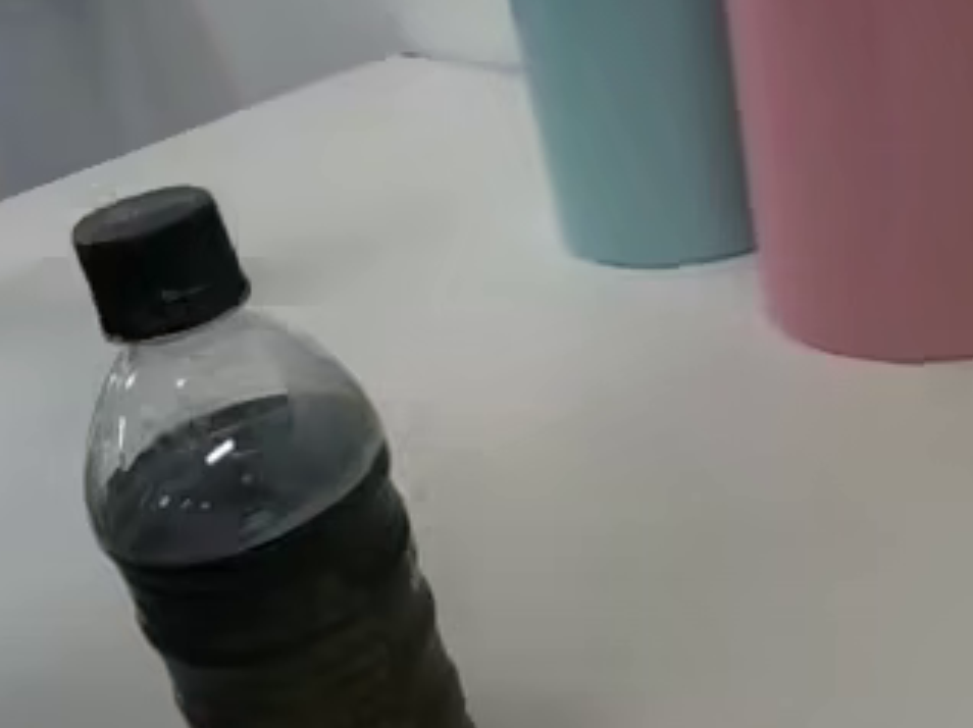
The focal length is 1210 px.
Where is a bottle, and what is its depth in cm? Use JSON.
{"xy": [258, 518], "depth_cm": 24.9}
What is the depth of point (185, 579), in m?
0.254
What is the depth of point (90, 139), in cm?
182.4
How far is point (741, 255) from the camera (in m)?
0.593
